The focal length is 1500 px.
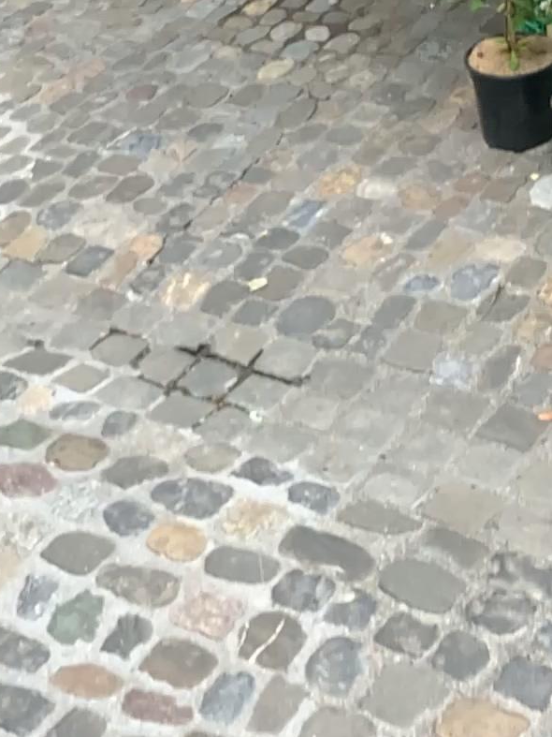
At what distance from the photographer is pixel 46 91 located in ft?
12.1

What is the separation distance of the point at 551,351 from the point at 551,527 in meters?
0.45

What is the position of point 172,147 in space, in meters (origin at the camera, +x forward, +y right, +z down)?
(3.37, -0.23, -0.50)

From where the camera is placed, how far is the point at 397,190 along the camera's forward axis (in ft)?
10.2

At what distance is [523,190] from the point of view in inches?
120

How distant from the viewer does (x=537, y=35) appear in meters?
2.92

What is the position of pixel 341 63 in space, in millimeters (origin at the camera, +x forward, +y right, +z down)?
(3603, 159, -738)

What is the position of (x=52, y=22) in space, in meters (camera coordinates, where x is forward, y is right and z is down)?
(4.02, -0.61, -0.94)

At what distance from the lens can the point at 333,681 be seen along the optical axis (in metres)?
2.07

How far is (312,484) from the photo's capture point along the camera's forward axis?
2418 millimetres

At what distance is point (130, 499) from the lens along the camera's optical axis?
2.42 m

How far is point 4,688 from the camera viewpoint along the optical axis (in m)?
2.12

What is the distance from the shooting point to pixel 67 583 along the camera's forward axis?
2.27 m
